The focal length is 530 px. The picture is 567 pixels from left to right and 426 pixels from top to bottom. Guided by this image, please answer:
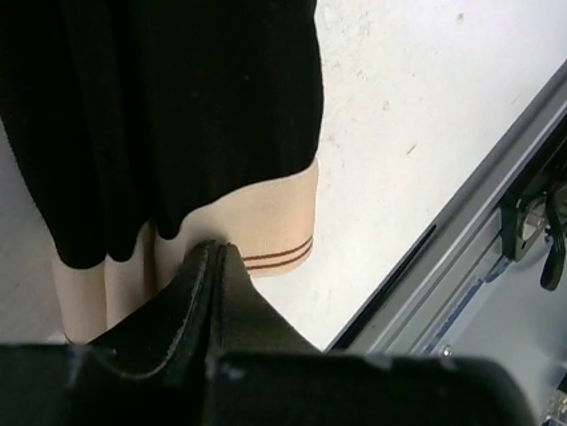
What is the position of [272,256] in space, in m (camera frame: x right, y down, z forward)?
(-0.004, 0.013, 0.161)

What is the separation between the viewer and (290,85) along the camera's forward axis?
144 millimetres

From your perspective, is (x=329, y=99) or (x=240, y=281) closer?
(x=240, y=281)

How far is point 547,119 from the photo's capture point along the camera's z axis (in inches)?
13.53

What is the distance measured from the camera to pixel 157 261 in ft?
0.466

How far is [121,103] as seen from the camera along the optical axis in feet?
0.396

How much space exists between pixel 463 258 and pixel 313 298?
0.145 metres

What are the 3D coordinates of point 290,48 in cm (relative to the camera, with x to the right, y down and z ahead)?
(0.2, -4.4, 14.1)

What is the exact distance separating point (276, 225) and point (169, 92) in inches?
2.06

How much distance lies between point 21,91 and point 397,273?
229 millimetres

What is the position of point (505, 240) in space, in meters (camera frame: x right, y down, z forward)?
(0.148, 0.018, 0.364)

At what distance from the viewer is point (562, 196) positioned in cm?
37.5

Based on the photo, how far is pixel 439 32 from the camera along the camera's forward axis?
0.214 m

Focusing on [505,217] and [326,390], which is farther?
[505,217]

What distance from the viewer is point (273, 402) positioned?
3.2cm

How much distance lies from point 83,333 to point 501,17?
22.4 centimetres

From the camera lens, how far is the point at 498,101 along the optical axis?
10.88 inches

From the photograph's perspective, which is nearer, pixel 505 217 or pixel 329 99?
pixel 329 99

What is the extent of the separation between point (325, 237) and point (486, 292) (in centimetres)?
20.8

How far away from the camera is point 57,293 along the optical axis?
132 millimetres

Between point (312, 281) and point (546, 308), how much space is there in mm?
391

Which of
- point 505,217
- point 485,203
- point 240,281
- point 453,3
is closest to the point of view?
point 240,281

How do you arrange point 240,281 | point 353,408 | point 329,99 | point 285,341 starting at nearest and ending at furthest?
point 353,408, point 285,341, point 240,281, point 329,99
